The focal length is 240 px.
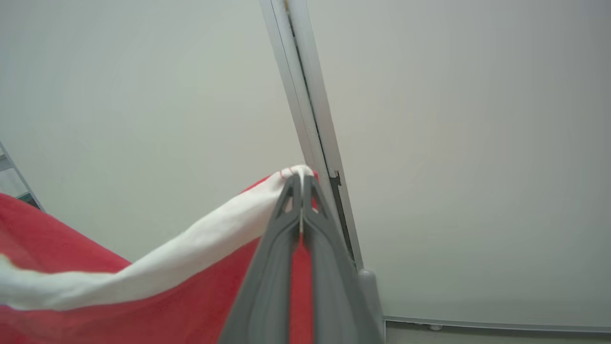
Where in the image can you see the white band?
(209, 239)

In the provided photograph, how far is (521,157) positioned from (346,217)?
1.116 ft

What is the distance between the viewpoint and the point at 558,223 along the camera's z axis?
0.425 metres

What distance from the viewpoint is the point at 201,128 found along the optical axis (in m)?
0.519

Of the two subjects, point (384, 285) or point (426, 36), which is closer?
point (426, 36)

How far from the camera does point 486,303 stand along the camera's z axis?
53.0 centimetres

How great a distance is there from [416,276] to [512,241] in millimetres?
210

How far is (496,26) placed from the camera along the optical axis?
337 mm

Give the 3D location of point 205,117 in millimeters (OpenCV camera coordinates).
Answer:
(-212, -109, 507)

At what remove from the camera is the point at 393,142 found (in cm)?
44.5

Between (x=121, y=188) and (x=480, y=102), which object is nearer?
(x=480, y=102)

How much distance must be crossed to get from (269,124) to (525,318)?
73.9cm

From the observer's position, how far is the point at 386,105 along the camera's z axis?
422mm

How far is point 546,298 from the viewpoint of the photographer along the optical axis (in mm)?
486

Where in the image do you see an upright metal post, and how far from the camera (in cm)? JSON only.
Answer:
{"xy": [310, 120], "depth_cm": 46.5}

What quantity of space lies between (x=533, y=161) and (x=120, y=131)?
2.905ft

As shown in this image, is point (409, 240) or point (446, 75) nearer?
point (446, 75)

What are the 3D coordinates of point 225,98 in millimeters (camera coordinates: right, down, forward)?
(-161, -141, 481)

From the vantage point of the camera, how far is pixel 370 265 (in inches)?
22.45
